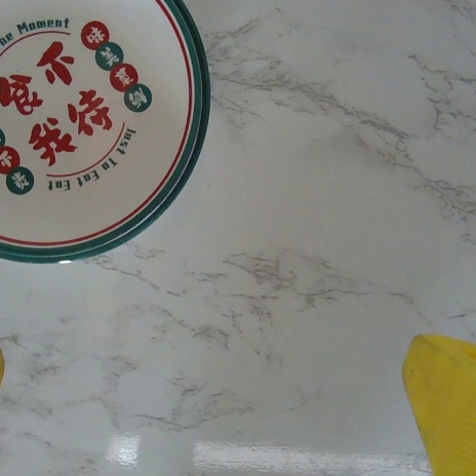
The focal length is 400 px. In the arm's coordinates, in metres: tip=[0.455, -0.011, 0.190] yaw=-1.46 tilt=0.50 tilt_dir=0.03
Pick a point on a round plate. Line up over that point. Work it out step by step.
Round plate: at (42, 117)
Where the gripper would land: (194, 267)
Offset right in the picture ~ -0.090 m
Offset up in the picture ~ 0.092 m
Picture right, in the arm's axes = (cos(yaw), sin(yaw)) = (cos(-1.46), sin(-1.46)) = (0.111, -0.994)
Picture up, in the arm's axes = (-sin(yaw), cos(yaw)) = (0.994, 0.111)
Move = offset right * picture right + offset up * picture up = -0.090 * (0.111, -0.994) + 0.092 * (0.994, 0.111) = (0.081, 0.100) m
Target = tip + move = (0.455, -0.011) + (0.081, 0.100) = (0.536, 0.089) m
Distance to move = sqrt(0.081**2 + 0.100**2) = 0.129 m
Lined up before the move (within 0.02 m)? 0.129 >= 0.02, so no
